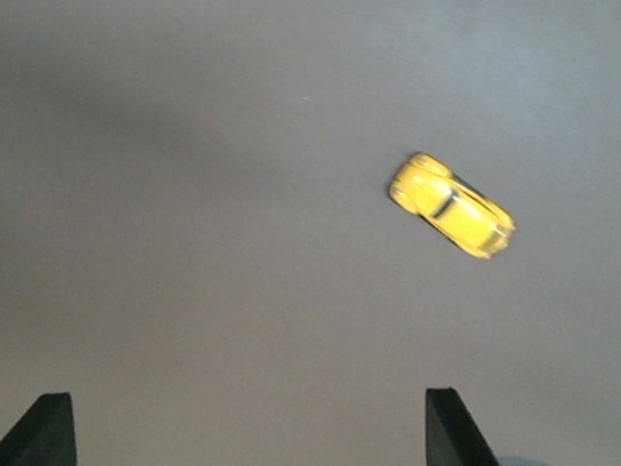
> Where in the image can you see the yellow beetle car?
<453, 207>
> Distance, the spot at <496, 90> to the spot at <113, 341>? (Unit: centimeters) Roughly is fine.
around 40 cm
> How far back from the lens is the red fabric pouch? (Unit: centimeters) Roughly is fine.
not in this picture
